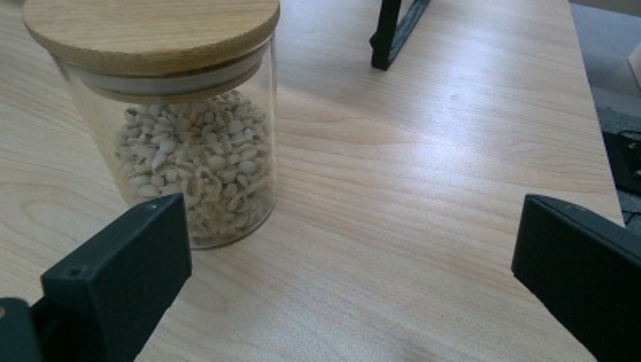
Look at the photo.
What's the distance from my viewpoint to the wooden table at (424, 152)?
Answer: about 20.1 cm
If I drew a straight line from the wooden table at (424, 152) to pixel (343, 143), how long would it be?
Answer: about 4.6 cm
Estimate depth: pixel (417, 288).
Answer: about 14.2 cm
